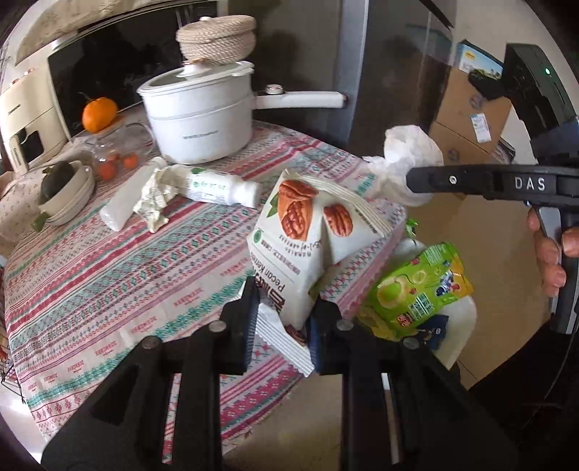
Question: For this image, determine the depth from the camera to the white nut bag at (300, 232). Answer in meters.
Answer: 0.092 meters.

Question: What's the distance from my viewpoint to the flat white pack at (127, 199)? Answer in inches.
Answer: 12.2 inches.

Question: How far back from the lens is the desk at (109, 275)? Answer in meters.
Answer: 0.254 meters.

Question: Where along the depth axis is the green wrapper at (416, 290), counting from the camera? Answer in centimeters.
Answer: 33.1 centimeters.

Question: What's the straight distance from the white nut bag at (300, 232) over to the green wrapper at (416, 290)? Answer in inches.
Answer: 13.8 inches.

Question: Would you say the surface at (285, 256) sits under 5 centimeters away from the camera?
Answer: Nope.

